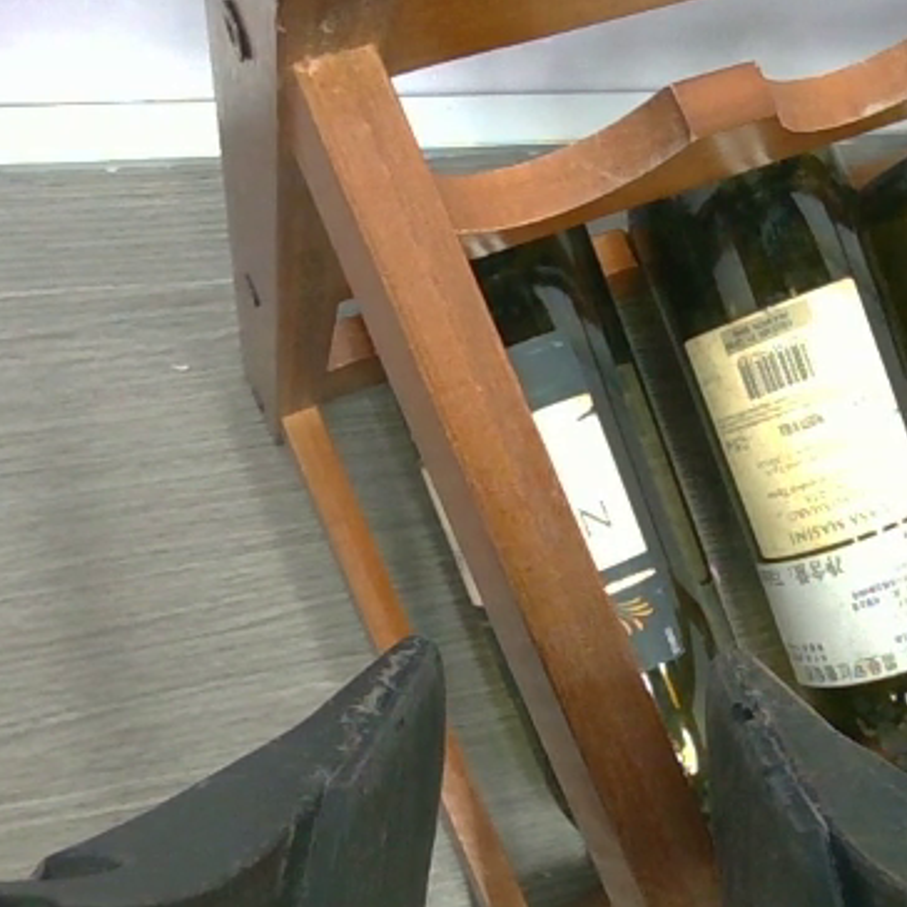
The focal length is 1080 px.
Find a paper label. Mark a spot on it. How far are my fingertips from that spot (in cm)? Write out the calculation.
Where the fingertips would meet: at (569, 664), depth: about 14.9 cm
Paper label: at (878, 609), depth: about 34.3 cm
Forward = object depth - fingertip depth = 34.3 - 14.9 = 19.4 cm
Right of the fingertips: about 9.5 cm
Down from the fingertips: about 0.6 cm
Distance = sqrt(forward^2 + right^2 + down^2) = sqrt(19.4^2 + 9.5^2 + 0.6^2) = 21.6 cm
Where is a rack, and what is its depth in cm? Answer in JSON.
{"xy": [350, 6], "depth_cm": 12.8}
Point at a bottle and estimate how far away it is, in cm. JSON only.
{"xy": [746, 247], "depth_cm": 33.7}
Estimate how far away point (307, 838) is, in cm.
8.1
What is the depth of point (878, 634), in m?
0.34
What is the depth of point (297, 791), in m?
0.09
